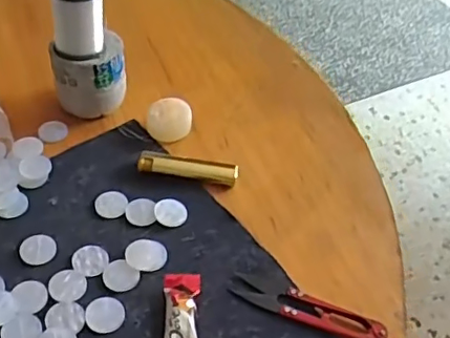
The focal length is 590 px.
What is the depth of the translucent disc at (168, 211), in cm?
45.7
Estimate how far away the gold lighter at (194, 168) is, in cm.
48.4
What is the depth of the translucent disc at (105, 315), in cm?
39.1
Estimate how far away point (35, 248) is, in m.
0.426
